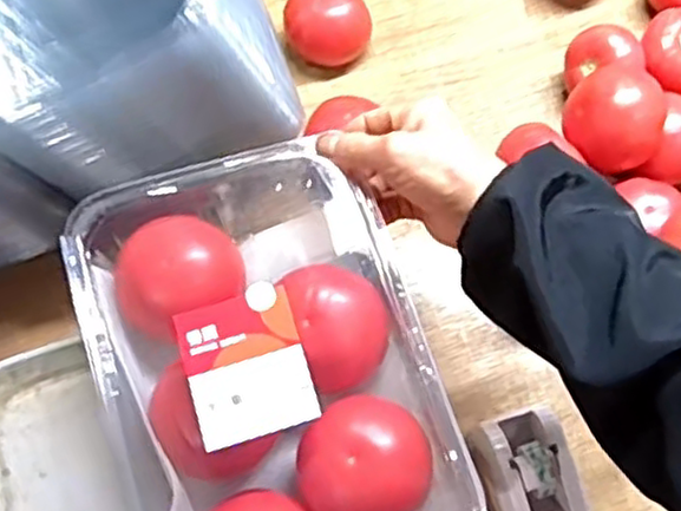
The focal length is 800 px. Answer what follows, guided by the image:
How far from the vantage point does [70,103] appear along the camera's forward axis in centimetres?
56.4

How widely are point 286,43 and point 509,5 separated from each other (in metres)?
0.209

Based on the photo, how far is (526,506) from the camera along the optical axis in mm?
502

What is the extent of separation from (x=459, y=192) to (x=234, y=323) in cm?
14.0

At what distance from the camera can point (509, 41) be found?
0.727m

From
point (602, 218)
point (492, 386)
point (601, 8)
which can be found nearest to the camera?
point (602, 218)

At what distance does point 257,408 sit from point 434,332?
0.237 meters

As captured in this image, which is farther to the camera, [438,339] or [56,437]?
[438,339]

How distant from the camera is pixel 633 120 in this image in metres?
0.583

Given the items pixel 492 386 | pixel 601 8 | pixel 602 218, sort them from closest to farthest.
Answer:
pixel 602 218
pixel 492 386
pixel 601 8

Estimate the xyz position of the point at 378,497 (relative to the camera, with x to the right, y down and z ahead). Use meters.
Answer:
(0.021, 0.132, 0.431)

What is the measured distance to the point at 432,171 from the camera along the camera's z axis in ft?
1.424

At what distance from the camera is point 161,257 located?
47.4 cm

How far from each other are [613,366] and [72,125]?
388mm

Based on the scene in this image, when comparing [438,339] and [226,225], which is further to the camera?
[438,339]

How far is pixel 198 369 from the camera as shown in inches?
16.84

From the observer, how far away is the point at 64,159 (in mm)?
562

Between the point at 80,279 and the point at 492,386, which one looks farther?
the point at 492,386

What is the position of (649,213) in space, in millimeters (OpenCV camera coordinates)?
(233, -32, 588)

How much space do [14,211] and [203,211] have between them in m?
0.169

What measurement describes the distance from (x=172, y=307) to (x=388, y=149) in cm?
15.4

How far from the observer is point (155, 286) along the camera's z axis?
1.544 ft

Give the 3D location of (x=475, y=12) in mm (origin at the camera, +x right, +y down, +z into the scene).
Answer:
(124, -222, 738)
